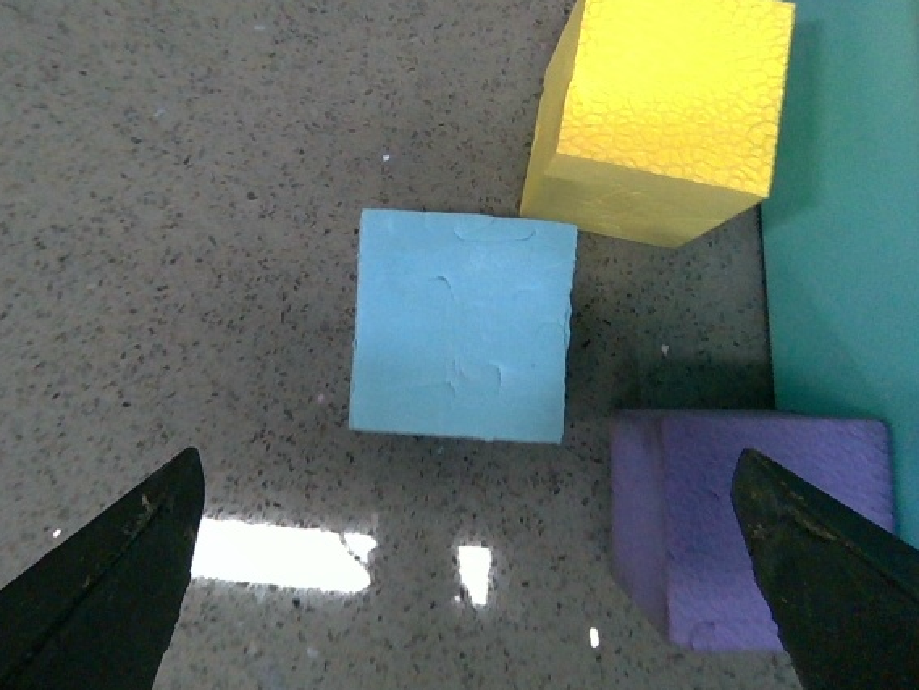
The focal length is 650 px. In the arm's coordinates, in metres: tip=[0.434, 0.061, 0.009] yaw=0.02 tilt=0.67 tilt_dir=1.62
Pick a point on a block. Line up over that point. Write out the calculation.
Block: at (464, 293)
Where the gripper would land: (438, 445)
Error right in the image ≈ 0.006 m
Error up in the image ≈ 0.038 m
Image right, in the arm's axes = (cos(yaw), sin(yaw)) = (cos(0.02), sin(0.02)) = (1.000, 0.020)
Image up, in the arm's axes = (-sin(yaw), cos(yaw)) = (-0.020, 1.000)
Move = error right × image right + error up × image up = 0.006 × (1.000, 0.020) + 0.038 × (-0.020, 1.000) = (0.005, 0.038) m
Target = tip + move = (0.434, 0.061) + (0.005, 0.038) = (0.439, 0.099) m
Distance to move = √(0.005² + 0.038²) = 0.038 m
Lined up before moving (within 0.02 m)? 0.038 ≥ 0.02, so no
